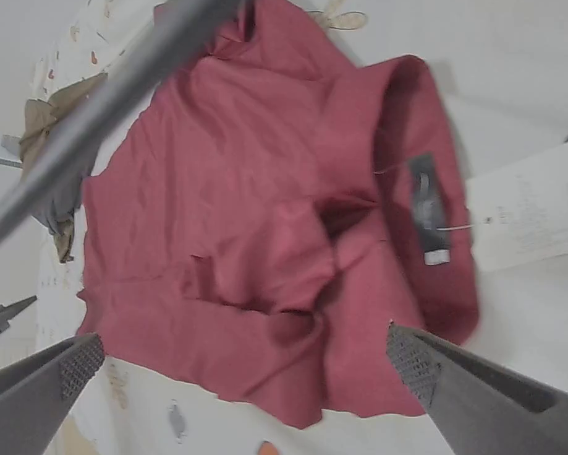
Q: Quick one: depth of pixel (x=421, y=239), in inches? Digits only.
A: 6.6
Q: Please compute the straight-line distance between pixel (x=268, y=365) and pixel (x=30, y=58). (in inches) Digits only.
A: 67.1
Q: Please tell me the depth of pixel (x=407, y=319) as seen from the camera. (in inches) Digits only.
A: 6.0
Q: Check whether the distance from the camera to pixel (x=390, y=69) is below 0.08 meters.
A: Nope.
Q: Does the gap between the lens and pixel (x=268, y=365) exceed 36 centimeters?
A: Nope.
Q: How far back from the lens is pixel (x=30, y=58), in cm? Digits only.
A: 108.5
